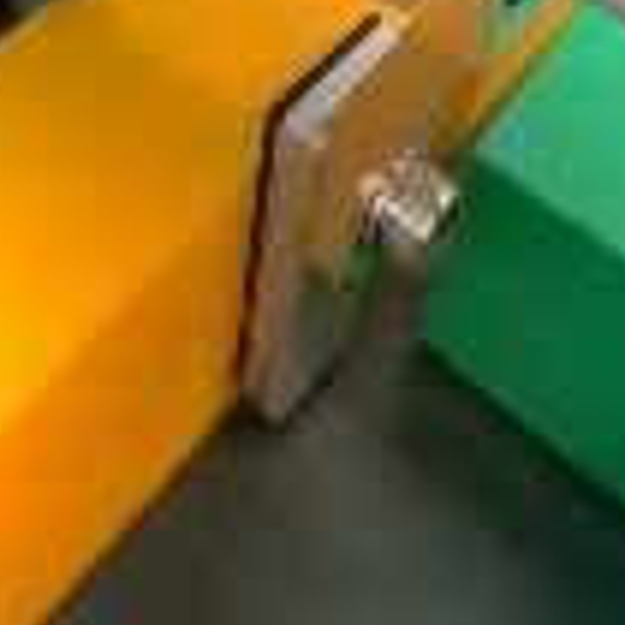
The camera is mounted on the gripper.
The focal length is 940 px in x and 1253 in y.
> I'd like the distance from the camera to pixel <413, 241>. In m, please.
0.111 m
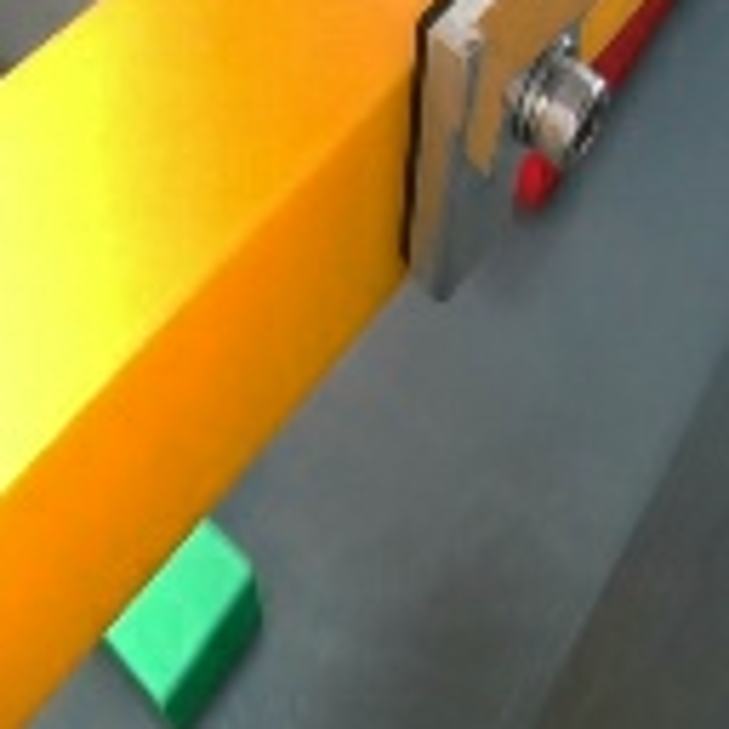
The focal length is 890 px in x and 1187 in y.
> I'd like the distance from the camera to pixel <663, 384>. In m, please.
0.365 m
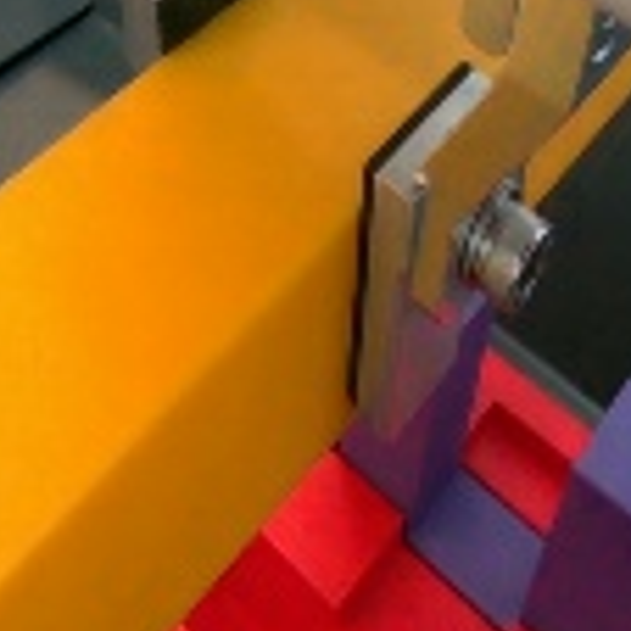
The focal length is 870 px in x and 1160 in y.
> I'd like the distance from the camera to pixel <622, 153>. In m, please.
0.325 m
